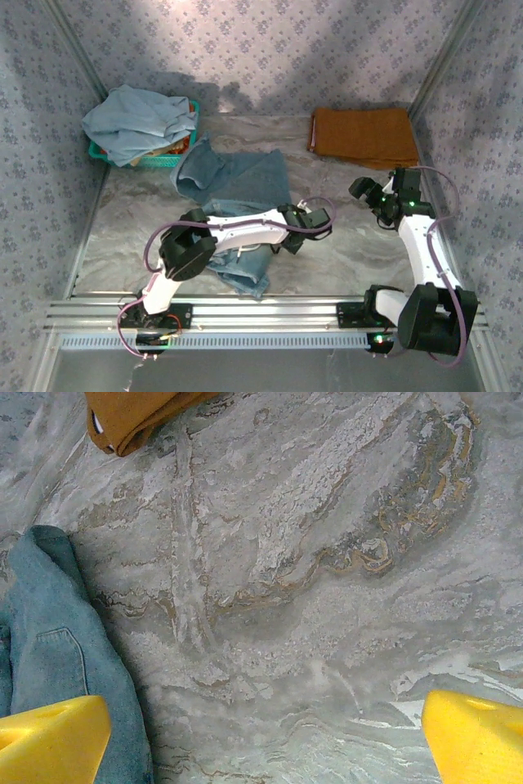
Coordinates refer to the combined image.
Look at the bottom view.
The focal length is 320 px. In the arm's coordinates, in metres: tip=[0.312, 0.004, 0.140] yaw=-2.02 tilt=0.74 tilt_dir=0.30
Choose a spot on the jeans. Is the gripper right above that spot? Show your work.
Jeans: pixel (49, 637)
Spot straight below the gripper: (371, 656)
Gap right in the image ≈ -0.336 m
Gap up in the image ≈ 0.006 m
Image right, in the arm's axes = (cos(yaw), sin(yaw)) = (cos(-2.02), sin(-2.02)) = (-0.434, -0.901)
Image up, in the arm's axes = (-sin(yaw), cos(yaw)) = (0.901, -0.434)
Move = gap right × image right + gap up × image up = -0.336 × (-0.434, -0.901) + 0.006 × (0.901, -0.434) = (0.151, 0.300) m
Goal = tip + move = (0.312, 0.004) + (0.151, 0.300) = (0.463, 0.304) m
Length of the move = √(0.151² + 0.300²) = 0.336 m
Lined up (within 0.02 m)? 0.336 ≥ 0.02, so no
